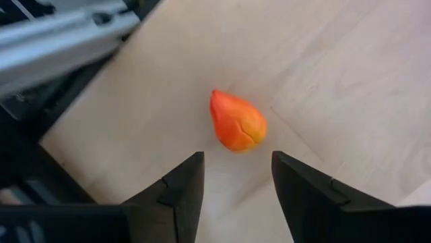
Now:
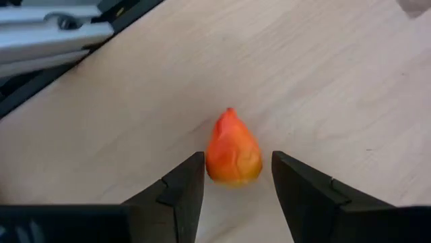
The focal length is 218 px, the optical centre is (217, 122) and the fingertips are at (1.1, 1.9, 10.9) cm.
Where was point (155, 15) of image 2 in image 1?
out of view
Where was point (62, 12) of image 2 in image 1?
[96, 10]
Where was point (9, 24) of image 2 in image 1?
[56, 29]
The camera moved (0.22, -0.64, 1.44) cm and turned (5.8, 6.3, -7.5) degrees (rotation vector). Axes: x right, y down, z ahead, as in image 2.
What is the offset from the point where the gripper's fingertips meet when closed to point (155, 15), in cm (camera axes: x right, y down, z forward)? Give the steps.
In image 1: out of view, so can't triangulate
Estimated depth ≈ 11.7 cm
Right of the camera = (x - centre x) * depth / focal length = (155 - 217) * 11.7 / 218 = -3.3 cm
Down from the camera = (y - centre y) * depth / focal length = (15 - 122) * 11.7 / 218 = -5.7 cm
Offset = (right, down, depth) - fingertips = (-3.3, -5.7, 11.7) - (1.1, 1.9, 10.9) = (-4.4, -7.6, 0.8) cm
Is that point where the fingertips would close? no
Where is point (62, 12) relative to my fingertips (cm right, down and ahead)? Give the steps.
In image 1: (96, 10)
Lens distortion: small
Corrected for the turn = (96, 10) rotated by (-5.8, -6.3, 7.5) degrees = (85, 14)
Shift in x = 85 - 62 = 23 px
Pixels from centre = 85 - 217 = -132 px
Depth = (focal length * move right - pixels from centre * move ahead) / shift = (218 * 0.22 - (-132) * 1.44) / 23 = (47.96 - (-190.08)) / 23 = 238.04 / 23 = 10.3 cm
Right of the camera = (x - centre x) * depth / focal length = (62 - 217) * 10.3 / 218 = -7.3 cm
Down from the camera = (y - centre y) * depth / focal length = (12 - 122) * 10.3 / 218 = -5.2 cm
Offset = (right, down, depth) - fingertips = (-7.3, -5.2, 10.3) - (1.1, 1.9, 10.9) = (-8.4, -7.1, -0.6) cm
Is that point where the fingertips would close? no
